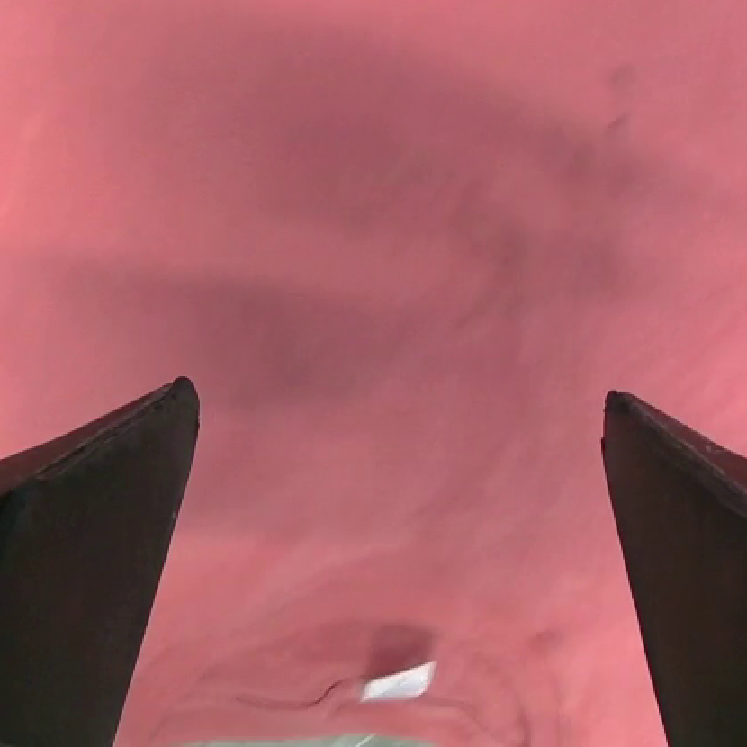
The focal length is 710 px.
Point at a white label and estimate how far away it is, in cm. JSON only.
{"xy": [405, 684], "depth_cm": 28.1}
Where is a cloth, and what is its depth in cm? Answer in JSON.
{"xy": [411, 166], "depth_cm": 20.3}
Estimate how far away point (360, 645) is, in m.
0.266
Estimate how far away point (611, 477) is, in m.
0.143
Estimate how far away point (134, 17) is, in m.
0.172
